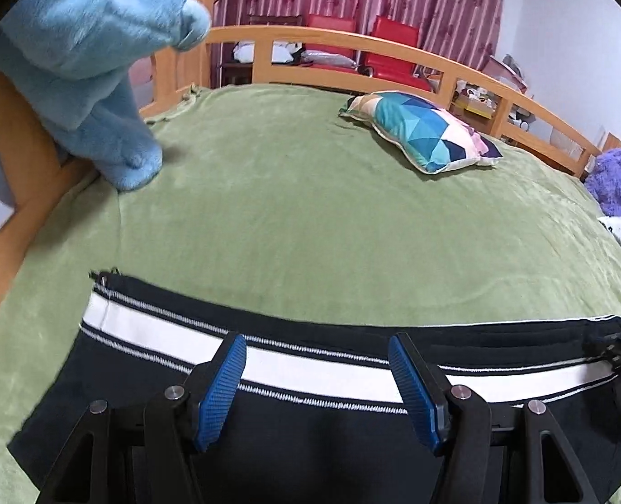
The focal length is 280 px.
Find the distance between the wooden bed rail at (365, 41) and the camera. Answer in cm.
70.1 centimeters

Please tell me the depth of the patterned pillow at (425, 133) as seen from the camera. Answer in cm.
50.0 centimeters

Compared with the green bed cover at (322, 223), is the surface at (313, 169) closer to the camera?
no

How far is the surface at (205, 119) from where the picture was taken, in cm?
61.5 centimeters

